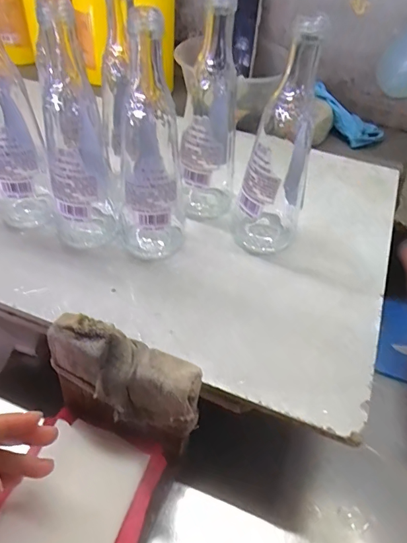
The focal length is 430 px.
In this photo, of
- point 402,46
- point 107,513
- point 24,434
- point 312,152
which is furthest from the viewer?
point 312,152

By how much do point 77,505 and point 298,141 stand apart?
352 mm

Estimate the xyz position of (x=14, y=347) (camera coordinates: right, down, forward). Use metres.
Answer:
(-0.212, 0.085, 0.473)

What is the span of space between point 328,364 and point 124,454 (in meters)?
0.185

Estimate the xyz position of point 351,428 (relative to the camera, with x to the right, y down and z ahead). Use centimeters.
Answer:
(11.2, 12.0, 32.6)

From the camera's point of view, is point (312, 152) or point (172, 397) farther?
point (312, 152)

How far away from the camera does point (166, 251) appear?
1.432ft

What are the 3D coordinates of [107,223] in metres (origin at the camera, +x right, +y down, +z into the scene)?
(-0.101, -0.050, 0.445)

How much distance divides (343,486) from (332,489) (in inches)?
0.42

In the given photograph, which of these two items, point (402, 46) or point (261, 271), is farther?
point (402, 46)

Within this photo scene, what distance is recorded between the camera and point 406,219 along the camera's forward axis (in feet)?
1.678

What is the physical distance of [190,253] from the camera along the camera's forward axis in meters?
0.443

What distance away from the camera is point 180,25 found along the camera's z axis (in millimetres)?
717

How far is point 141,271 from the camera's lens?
1.369 ft

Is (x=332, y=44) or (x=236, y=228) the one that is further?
(x=332, y=44)

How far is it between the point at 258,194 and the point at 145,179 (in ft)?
0.358

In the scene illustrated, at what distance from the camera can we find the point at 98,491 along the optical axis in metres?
0.330

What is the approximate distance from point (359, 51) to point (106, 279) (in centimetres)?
53.2

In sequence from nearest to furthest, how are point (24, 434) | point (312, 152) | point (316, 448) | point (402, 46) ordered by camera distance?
point (24, 434), point (316, 448), point (402, 46), point (312, 152)

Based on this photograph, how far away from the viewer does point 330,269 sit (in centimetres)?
43.9

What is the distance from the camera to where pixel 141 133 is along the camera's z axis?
14.16 inches

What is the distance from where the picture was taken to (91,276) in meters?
0.410

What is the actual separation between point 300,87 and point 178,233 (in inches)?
7.02
